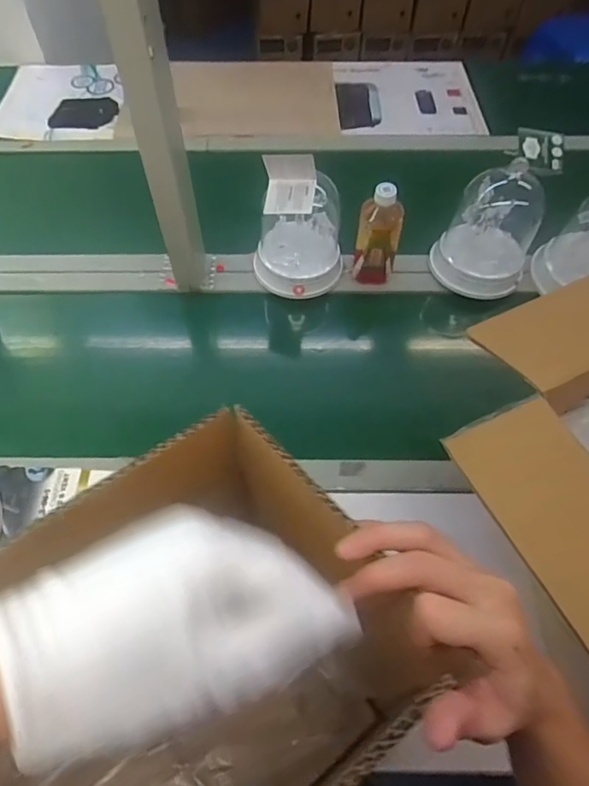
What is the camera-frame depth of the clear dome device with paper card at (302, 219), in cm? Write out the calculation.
Opposite edges: (298, 154), (297, 300)
True span across the view ~ 23.0 cm
Span in the image = sqrt((298 - 297)**2 + (300 - 154)**2) = 146 px
Focal length ~ 510 px
Depth = focal length * true span / span in the image = 510 * 23.0 / 146 = 80.3 cm
